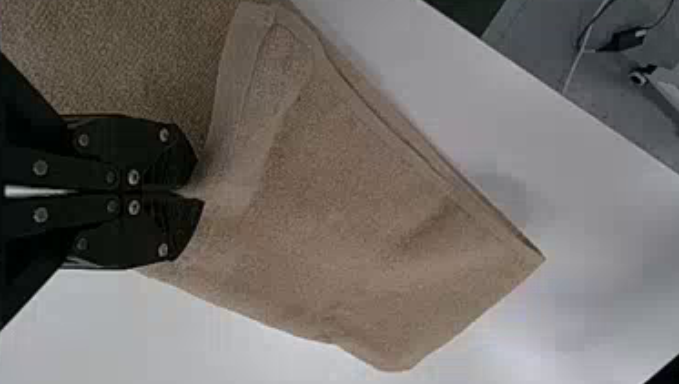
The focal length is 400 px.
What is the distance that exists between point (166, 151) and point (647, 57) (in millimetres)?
1604

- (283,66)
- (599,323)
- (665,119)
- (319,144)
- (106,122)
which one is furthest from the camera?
(665,119)

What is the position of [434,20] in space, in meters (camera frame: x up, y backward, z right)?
(0.108, -0.248, 0.059)

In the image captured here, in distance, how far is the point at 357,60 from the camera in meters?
0.248

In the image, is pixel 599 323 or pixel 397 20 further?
pixel 599 323

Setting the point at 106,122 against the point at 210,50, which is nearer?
the point at 106,122

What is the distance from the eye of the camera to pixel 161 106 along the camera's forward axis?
0.746ft

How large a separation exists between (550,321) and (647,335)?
186 millimetres

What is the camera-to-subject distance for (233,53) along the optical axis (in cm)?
21.4

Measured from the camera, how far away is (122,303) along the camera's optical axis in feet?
0.985

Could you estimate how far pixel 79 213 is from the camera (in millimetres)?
131

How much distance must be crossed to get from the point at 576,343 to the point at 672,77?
111.7 cm

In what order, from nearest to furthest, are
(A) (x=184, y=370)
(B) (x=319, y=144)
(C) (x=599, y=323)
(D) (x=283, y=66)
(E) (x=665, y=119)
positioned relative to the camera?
(D) (x=283, y=66), (B) (x=319, y=144), (A) (x=184, y=370), (C) (x=599, y=323), (E) (x=665, y=119)

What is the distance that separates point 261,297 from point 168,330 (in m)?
0.096

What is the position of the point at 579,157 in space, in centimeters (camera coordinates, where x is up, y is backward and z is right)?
(3.0, -33.8, 20.6)

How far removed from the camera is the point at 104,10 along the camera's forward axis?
19.8cm

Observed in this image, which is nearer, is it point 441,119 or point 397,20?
point 397,20

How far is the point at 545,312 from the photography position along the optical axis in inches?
17.39

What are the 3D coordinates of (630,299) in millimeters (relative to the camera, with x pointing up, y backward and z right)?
(-128, -472, 347)

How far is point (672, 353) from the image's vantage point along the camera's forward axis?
0.570 m

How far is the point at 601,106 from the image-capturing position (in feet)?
4.405

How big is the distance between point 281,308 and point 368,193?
113 mm

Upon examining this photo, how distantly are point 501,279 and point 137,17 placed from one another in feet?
1.067
